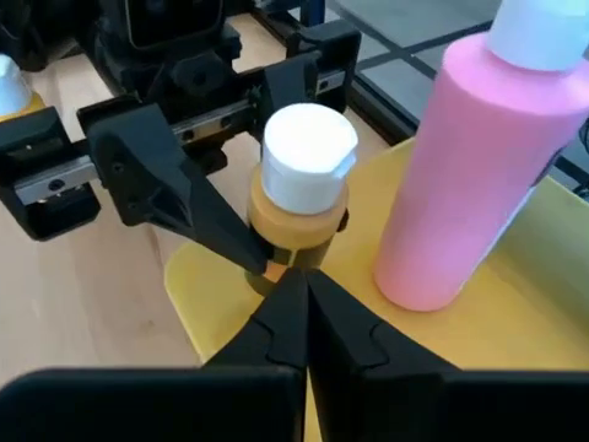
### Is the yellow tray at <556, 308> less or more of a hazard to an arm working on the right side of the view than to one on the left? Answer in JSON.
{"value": "more"}

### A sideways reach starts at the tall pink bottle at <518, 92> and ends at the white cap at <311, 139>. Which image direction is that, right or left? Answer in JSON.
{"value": "left"}

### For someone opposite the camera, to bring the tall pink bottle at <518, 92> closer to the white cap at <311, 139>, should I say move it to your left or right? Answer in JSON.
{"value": "right"}

